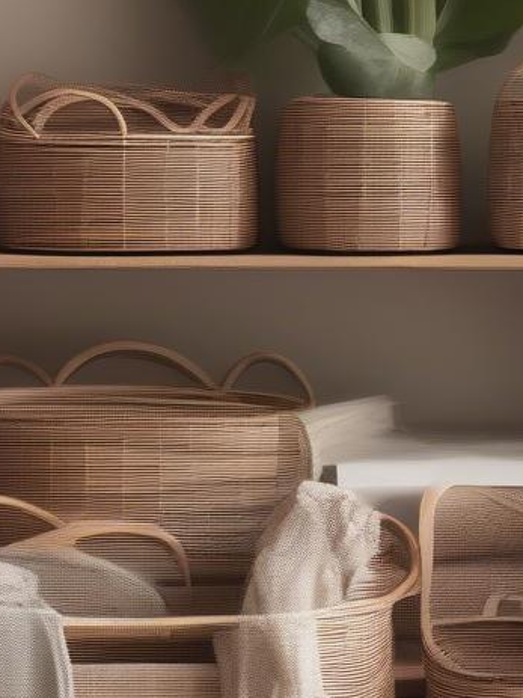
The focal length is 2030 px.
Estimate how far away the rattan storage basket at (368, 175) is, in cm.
246.5
